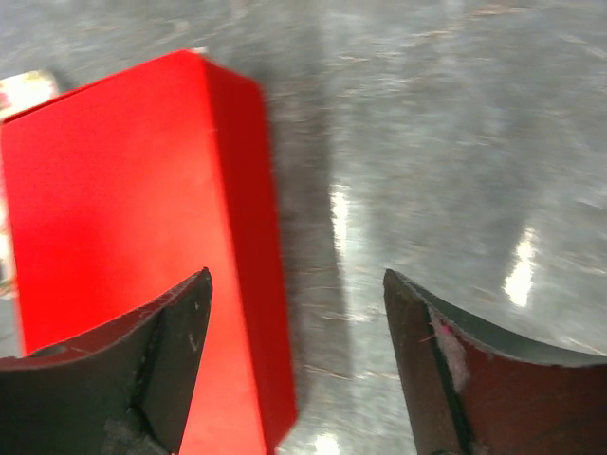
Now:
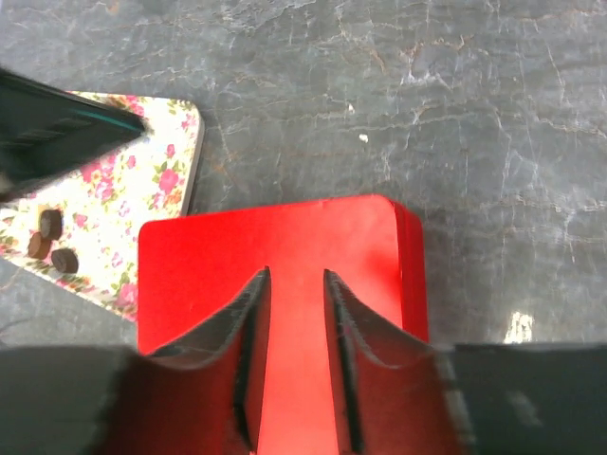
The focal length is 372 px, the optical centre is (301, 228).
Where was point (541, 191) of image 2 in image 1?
[365, 43]
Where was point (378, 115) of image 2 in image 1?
[209, 20]
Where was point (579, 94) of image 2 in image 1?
out of view
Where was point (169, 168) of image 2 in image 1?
hidden
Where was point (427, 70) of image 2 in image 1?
out of view
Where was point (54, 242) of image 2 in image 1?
out of view
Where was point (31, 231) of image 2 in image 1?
out of view
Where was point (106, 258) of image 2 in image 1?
hidden
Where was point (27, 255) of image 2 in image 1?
out of view
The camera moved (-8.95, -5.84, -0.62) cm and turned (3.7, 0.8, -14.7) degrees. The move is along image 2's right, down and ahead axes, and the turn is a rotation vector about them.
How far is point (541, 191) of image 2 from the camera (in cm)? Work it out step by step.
In image 1: (365, 43)
Lens distortion: small
Without the rotation = (365, 43) rotated by (-3.7, -0.8, 14.7) degrees = (398, 93)
Disparity in x = 398 - 541 = -143 px
Pixels from centre = 398 - 301 = 97 px
Depth = (focal length * move right - pixels from centre * move ahead) / disparity = (372 * (-8.95) - 97 * (-0.62)) / (-143) = (-3329.4 - (-60.14)) / (-143) = -3269.26 / (-143) = 22.9 cm
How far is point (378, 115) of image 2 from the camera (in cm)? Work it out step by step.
In image 1: (209, 20)
Lens distortion: small
Without the rotation = (209, 20) rotated by (-3.7, -0.8, 14.7) degrees = (258, 33)
Disparity in x = 258 - 378 = -120 px
Pixels from centre = 258 - 301 = -43 px
Depth = (focal length * move right - pixels from centre * move ahead) / disparity = (372 * (-8.95) - (-43) * (-0.62)) / (-120) = (-3329.4 - 26.66) / (-120) = -3356.06 / (-120) = 28.0 cm
